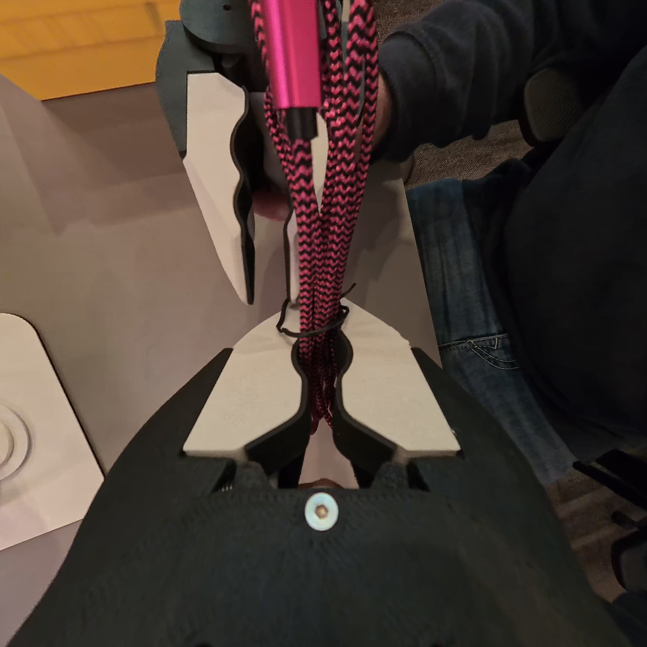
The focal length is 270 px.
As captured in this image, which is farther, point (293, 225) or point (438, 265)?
point (438, 265)

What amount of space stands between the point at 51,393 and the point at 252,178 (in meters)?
0.307

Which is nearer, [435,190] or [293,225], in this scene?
[293,225]

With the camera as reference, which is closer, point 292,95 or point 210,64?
point 292,95

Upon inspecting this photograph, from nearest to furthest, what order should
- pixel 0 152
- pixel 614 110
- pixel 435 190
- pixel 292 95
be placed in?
1. pixel 292 95
2. pixel 614 110
3. pixel 0 152
4. pixel 435 190

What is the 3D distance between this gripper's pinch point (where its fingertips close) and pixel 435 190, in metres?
0.352

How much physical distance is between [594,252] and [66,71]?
486 mm

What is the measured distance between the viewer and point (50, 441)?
278 mm

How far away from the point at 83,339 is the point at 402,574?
13.83 inches

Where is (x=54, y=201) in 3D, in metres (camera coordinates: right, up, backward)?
(-0.262, 0.119, -0.264)

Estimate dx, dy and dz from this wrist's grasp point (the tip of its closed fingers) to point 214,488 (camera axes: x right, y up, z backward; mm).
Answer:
(-23, -45, 86)

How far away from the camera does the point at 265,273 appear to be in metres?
0.302

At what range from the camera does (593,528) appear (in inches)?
51.98

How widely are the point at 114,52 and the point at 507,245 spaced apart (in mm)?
415

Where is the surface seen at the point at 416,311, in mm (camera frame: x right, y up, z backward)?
(114, 15, -334)

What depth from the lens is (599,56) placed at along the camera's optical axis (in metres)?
0.247

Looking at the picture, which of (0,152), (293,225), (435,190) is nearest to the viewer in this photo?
(293,225)

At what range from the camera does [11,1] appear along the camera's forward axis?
173 millimetres

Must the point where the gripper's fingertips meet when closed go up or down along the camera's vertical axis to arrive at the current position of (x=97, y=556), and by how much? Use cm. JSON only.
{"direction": "down", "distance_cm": 5.1}

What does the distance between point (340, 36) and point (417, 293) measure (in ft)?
0.968

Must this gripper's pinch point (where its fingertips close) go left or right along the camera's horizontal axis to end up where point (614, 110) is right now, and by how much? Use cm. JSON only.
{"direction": "right", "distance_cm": 23.9}

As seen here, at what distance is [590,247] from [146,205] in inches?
16.78

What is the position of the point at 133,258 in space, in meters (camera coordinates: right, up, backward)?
(-0.196, 0.066, -0.280)

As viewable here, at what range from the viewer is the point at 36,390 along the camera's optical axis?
0.893ft

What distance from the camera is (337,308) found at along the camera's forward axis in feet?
0.323

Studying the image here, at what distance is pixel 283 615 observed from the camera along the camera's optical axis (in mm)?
38

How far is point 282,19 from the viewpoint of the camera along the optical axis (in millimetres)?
56
